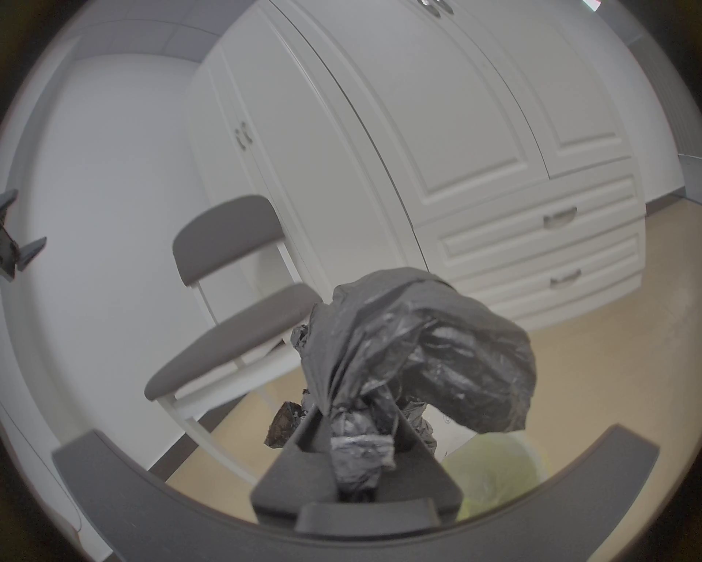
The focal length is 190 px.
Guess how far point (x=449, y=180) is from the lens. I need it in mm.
About 412 mm.
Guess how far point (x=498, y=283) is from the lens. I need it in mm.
About 457 mm.
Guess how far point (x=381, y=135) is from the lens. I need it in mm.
About 426 mm.
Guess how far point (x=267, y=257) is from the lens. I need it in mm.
About 756 mm.
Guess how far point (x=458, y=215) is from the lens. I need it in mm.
About 434 mm.
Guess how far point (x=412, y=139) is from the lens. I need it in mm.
About 403 mm.
